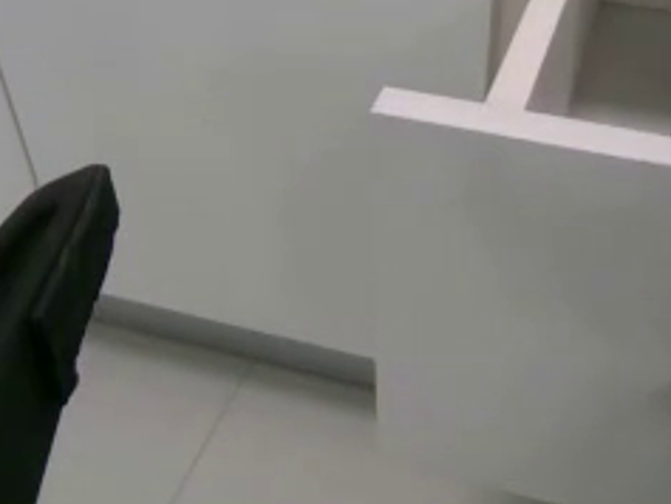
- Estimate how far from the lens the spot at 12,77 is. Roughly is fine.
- 73 cm.
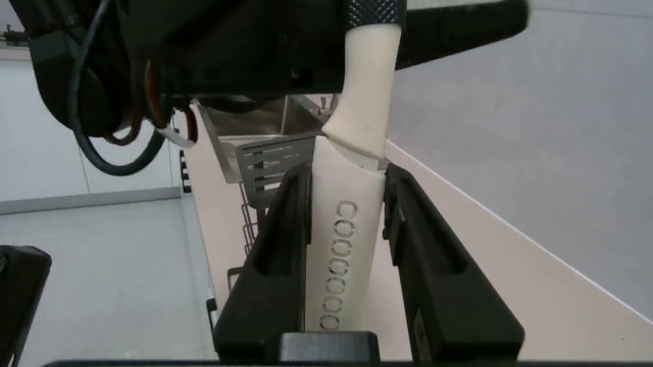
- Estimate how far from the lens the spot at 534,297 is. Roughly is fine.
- 48 cm.
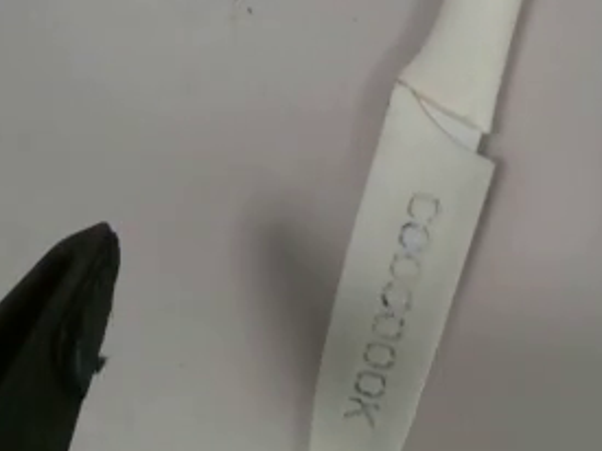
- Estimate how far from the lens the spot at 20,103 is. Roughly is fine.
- 17 cm.
